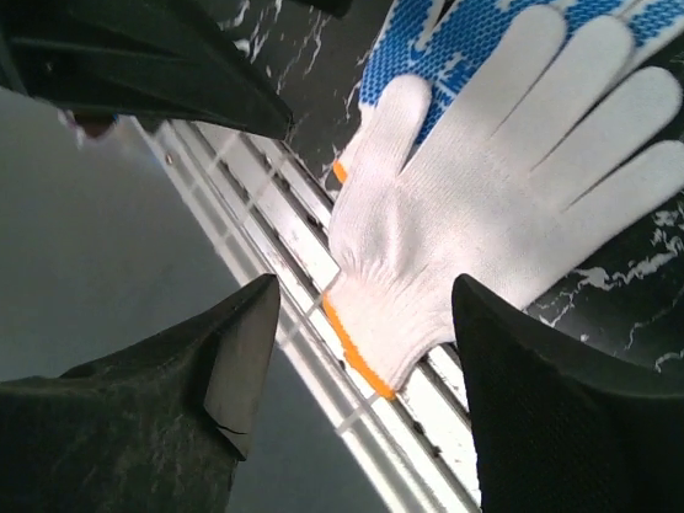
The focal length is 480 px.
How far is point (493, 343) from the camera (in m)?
0.098
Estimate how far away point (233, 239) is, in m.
0.353
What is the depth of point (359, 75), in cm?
31.2
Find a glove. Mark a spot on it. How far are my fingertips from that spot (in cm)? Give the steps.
Where the fingertips would meet: at (365, 286), depth ≈ 14.9 cm
Glove: at (508, 196), depth ≈ 25.0 cm
Forward = object depth − fingertip depth = 25.0 − 14.9 = 10.1 cm
Right of the fingertips ≈ 7.2 cm
Down from the fingertips ≈ -3.3 cm
Distance = √(forward² + right² + down²) = √(10.1² + 7.2² + (-3.3)²) = 12.8 cm
